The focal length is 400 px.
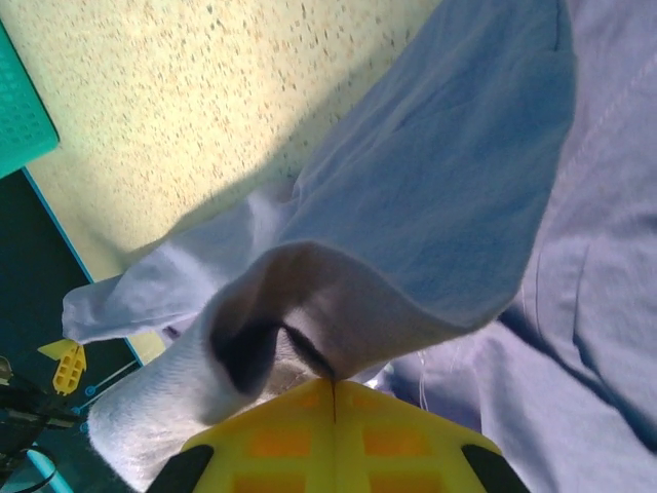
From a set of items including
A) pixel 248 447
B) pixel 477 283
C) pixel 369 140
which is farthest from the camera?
pixel 369 140

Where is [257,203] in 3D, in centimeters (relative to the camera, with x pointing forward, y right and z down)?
(27.3, -4.9, -3.2)

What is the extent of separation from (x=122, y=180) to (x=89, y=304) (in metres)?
0.162

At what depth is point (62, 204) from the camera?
62.1cm

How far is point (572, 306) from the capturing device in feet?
0.562

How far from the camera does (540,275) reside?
174 millimetres

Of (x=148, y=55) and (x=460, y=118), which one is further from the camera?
(x=148, y=55)

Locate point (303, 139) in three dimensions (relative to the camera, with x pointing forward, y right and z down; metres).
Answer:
(0.232, -0.015, -0.064)

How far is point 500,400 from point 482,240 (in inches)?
5.26

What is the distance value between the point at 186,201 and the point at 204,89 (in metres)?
0.118

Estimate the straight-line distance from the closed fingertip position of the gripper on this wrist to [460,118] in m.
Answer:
0.113

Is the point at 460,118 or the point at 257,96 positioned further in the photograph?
the point at 257,96

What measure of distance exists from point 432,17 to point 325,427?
0.512ft

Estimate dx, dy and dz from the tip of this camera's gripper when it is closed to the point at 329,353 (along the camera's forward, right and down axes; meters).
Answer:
(0.003, -0.002, -0.010)

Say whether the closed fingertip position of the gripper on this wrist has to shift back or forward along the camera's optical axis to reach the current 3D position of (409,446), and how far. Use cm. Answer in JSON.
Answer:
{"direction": "back", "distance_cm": 2.6}

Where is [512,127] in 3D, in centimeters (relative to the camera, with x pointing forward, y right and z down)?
(13.7, 6.3, -4.2)

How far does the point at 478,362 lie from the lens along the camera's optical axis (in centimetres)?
21.9

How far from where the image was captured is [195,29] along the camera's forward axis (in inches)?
9.69

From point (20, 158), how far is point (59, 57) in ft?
0.443

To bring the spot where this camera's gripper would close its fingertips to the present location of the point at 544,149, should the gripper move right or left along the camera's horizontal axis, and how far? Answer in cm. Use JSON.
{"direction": "right", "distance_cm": 6.9}

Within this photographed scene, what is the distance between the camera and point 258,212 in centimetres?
27.4

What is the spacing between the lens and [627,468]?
0.616 feet

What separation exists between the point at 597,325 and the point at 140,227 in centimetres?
44.0

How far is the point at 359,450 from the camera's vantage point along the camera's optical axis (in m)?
0.062

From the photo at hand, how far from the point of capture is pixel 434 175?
0.152m

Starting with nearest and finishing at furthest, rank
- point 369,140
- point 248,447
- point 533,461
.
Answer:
point 248,447 < point 369,140 < point 533,461

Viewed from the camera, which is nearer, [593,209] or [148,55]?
[593,209]
